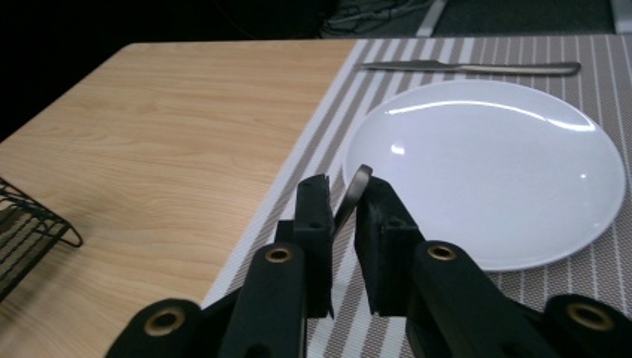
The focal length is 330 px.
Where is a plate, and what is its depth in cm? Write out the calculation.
Location: (498, 163)
Edge pixels: (375, 107), (605, 228)
Size in pixels = sqrt((605 - 375)^2 + (228 - 107)^2) = 260 px
Real size: about 19.9 cm
Distance = focal length * real size / size in pixels = 330 * 19.9 / 260 = 25.3 cm
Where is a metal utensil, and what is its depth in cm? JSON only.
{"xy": [562, 69], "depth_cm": 31.7}
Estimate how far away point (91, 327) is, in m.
0.26
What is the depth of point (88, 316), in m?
0.27
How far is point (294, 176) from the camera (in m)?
0.32
